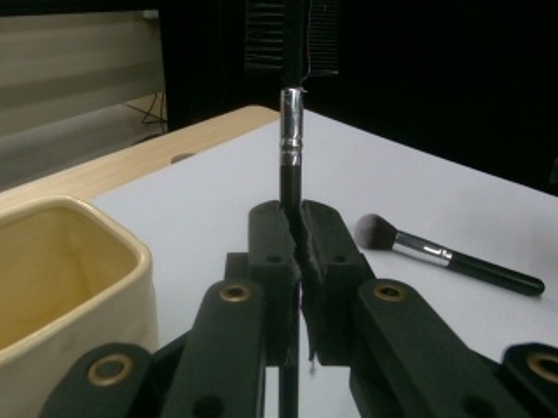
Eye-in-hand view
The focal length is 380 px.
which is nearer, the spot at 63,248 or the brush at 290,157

brush at 290,157

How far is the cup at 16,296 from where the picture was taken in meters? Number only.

0.19

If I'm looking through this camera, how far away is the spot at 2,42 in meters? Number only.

1.14

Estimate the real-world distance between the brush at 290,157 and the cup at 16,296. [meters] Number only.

0.18

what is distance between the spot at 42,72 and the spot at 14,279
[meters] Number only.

1.41

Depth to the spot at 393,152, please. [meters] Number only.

0.55

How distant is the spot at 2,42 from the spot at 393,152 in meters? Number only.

1.28

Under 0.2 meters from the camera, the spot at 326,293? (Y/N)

Y.

